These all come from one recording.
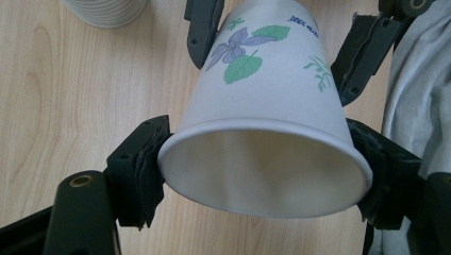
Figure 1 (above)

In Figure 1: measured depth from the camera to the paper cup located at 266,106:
5.6 centimetres
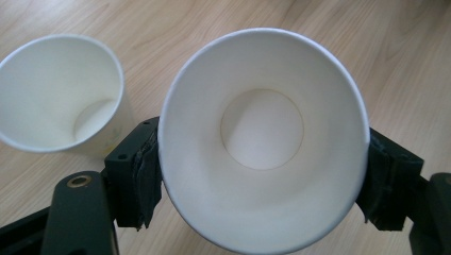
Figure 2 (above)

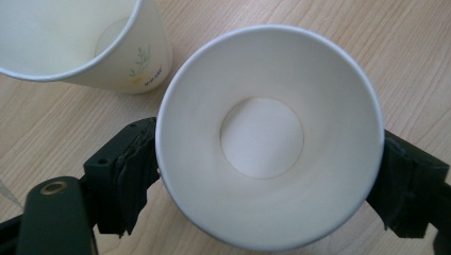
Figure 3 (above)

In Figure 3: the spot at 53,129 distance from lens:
16.1 centimetres
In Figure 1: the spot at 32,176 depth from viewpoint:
20.6 centimetres
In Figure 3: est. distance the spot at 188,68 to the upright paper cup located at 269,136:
6.7 centimetres
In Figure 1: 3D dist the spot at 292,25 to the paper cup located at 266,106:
4.1 centimetres
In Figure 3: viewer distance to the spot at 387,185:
6.9 centimetres
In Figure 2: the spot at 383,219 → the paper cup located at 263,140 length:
7.3 centimetres
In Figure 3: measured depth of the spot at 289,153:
12.3 centimetres
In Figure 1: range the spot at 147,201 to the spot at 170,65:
17.0 centimetres
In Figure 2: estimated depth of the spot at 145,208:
7.6 centimetres
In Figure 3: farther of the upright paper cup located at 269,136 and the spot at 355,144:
the upright paper cup located at 269,136
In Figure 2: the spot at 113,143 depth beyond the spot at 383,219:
8.4 centimetres
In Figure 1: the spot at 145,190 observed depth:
7.2 centimetres
